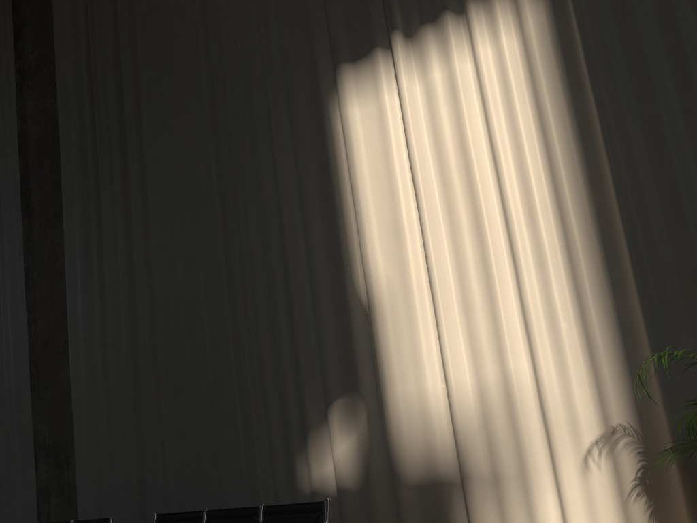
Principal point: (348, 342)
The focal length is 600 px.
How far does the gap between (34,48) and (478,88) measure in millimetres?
6928

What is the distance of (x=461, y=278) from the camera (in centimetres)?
455

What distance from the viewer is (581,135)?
13.6 ft

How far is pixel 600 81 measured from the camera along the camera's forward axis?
411cm

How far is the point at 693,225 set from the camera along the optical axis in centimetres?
371

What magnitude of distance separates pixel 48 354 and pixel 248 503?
3.91m

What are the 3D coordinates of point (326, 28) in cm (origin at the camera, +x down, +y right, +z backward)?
(-287, -20, -547)

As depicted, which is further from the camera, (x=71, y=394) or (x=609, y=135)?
(x=71, y=394)

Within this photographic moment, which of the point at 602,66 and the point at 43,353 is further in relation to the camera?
the point at 43,353

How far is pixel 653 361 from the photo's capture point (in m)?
3.72

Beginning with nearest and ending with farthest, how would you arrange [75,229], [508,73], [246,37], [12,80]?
[508,73], [246,37], [75,229], [12,80]

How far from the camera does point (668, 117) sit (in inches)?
151

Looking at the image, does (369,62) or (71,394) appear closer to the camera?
(369,62)

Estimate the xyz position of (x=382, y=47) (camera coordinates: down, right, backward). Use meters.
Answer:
(-2.50, 0.29, -5.07)

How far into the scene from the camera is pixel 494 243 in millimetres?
4421

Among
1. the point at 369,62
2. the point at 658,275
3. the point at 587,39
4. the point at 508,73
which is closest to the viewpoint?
the point at 658,275

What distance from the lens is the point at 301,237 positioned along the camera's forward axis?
5.47m

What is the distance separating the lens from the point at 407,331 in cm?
476

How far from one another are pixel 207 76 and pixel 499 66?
3.14m

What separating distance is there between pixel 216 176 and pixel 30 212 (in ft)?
12.1

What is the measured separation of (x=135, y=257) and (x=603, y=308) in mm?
4973

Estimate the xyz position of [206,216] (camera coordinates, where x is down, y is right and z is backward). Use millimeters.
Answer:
(-1269, -1436, -6052)

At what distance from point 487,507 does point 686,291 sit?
1970 mm
